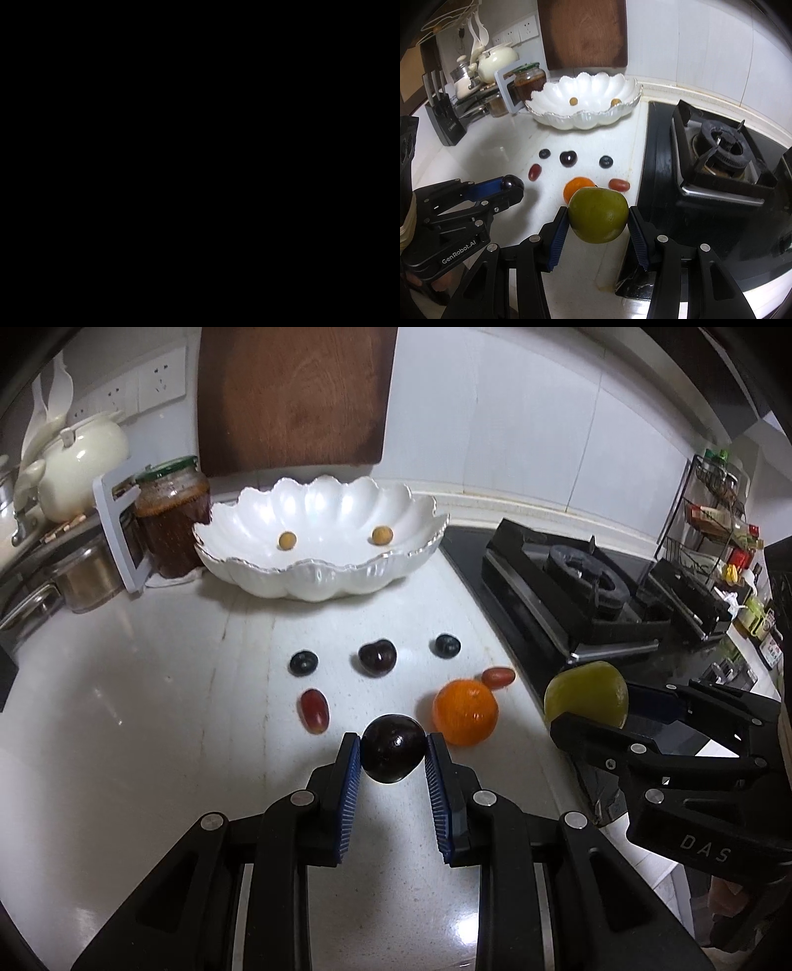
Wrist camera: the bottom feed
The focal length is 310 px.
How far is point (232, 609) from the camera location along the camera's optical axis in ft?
0.902

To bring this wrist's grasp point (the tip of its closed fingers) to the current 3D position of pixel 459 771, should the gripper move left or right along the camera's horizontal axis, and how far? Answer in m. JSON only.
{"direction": "right", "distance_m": 0.021}

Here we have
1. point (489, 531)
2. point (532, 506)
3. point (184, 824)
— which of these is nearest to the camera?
point (184, 824)

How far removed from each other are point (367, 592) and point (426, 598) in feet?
0.215

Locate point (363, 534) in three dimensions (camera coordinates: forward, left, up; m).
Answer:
(0.380, 0.038, 0.171)

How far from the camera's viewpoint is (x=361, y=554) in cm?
34.6

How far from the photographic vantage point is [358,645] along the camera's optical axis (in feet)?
0.839

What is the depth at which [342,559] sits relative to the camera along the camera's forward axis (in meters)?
0.335

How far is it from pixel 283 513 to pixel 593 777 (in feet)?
1.525

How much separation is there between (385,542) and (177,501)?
0.853ft

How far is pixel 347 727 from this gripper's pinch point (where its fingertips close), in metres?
0.079

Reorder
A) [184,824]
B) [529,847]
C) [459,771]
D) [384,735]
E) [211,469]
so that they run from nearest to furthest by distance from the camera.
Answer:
[529,847], [459,771], [384,735], [184,824], [211,469]

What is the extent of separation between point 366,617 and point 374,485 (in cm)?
24.3

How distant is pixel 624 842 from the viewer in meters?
0.146

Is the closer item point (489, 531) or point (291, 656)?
point (291, 656)

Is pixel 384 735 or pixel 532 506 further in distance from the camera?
pixel 532 506

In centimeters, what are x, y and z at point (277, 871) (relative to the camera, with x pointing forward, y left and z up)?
(4.9, 2.4, -4.3)

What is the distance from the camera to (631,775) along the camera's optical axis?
80mm

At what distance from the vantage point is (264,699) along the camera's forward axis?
210mm

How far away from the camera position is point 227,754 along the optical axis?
0.177 m

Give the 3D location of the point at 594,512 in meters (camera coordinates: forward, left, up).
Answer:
(0.516, -0.461, 0.343)

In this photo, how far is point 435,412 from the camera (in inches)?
13.57

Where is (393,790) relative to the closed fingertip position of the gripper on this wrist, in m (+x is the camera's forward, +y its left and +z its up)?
(0.046, -0.002, -0.043)

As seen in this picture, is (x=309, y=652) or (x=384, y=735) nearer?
(x=384, y=735)

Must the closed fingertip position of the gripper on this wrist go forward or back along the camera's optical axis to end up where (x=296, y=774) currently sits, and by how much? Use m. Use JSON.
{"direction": "forward", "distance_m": 0.045}

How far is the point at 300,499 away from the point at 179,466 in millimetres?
193

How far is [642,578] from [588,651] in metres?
0.414
